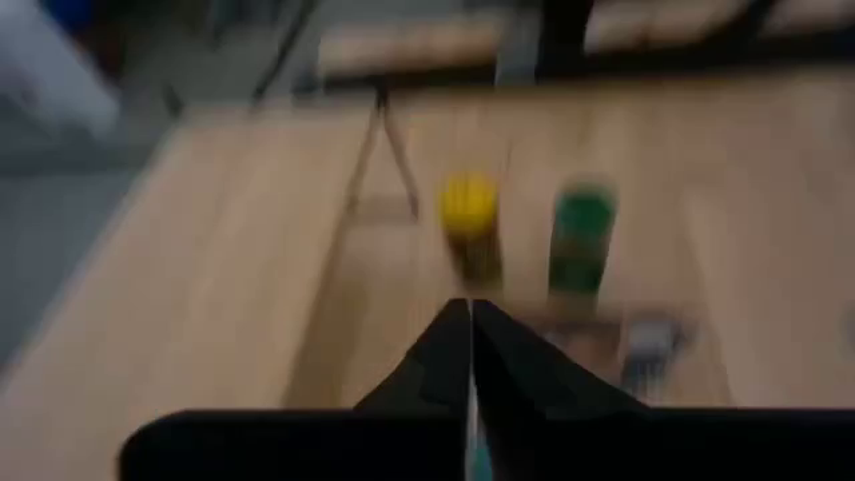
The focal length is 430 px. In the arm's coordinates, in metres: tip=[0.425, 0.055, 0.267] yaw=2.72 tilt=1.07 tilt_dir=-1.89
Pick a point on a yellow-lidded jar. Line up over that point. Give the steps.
Yellow-lidded jar: at (466, 207)
Going straight down, the gripper lands: below the picture
Error right in the picture ≈ -0.008 m
Error up in the picture ≈ 0.181 m
Picture right, in the arm's axes = (cos(yaw), sin(yaw)) = (cos(2.72), sin(2.72)) = (-0.912, 0.409)
Picture up, in the arm's axes = (-sin(yaw), cos(yaw)) = (-0.409, -0.912)
Move = error right × picture right + error up × picture up = -0.008 × (-0.912, 0.409) + 0.181 × (-0.409, -0.912) = (-0.067, -0.168) m
New position = tip + move = (0.425, 0.055) + (-0.067, -0.168) = (0.358, -0.113) m
Distance to move = √((-0.067)² + (-0.168)²) = 0.181 m
Lined up before moving (within 0.02 m)? 0.181 ≥ 0.02, so no
